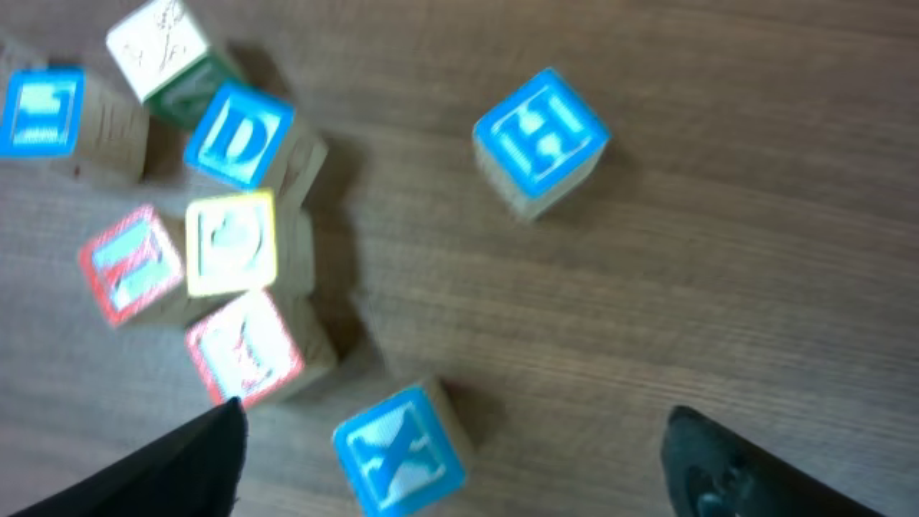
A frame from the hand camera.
(1) If this photo were cut into a left photo and a right photo, which one, right or left, would the airplane cube at (x=177, y=65) mostly fit into?
Solution: left
(2) Suppose the blue-faced cube at (x=256, y=148) is moved to where the blue-lettered cube at (x=75, y=128) now sits. Which way does it go in the image, left or right?
Solution: left
(3) To centre the blue-lettered cube at (x=75, y=128) in the photo, should the blue-lettered cube at (x=75, y=128) be slid right or left, as seen from the camera?
Solution: right
(4) Turn the image a quarter turn counterclockwise. Which of the airplane cube at (x=177, y=65) or the blue-faced cube at (x=256, y=148) would then be further left?
Solution: the airplane cube
